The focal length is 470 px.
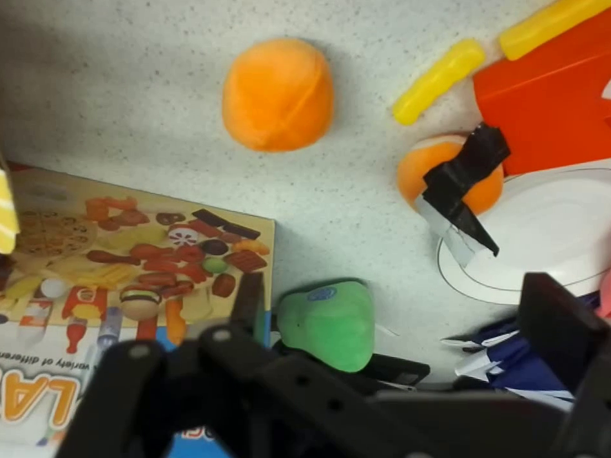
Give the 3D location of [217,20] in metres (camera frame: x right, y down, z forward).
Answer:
(-0.041, -0.098, 0.222)

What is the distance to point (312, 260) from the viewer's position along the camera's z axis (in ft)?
1.183

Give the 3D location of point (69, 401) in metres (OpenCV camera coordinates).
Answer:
(-0.108, 0.079, 0.215)

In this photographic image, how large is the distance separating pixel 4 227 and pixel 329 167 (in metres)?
0.180

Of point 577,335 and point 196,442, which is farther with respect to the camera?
point 196,442

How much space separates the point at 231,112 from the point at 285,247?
0.477ft

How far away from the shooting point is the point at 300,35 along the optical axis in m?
0.228

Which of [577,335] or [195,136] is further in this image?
[195,136]

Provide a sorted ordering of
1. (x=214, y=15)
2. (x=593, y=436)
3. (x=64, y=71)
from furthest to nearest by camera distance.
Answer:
(x=64, y=71)
(x=214, y=15)
(x=593, y=436)

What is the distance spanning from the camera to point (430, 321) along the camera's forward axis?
43.0 cm

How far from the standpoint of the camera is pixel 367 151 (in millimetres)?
281

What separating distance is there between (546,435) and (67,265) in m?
0.243

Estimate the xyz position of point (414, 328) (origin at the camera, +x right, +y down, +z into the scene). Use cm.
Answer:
(10.1, 9.3, 44.0)

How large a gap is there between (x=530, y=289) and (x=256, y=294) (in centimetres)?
8.7

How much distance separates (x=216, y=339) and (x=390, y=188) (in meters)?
0.214

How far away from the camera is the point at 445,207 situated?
0.243 metres

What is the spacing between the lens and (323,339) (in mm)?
357

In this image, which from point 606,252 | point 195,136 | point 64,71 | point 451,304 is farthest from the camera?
point 451,304

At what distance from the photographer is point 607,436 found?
7.6 centimetres

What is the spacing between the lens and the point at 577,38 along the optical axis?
0.682ft

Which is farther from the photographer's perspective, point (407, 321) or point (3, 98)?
point (407, 321)

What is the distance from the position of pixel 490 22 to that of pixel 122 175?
223 mm

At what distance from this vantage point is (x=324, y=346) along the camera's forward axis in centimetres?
36.0
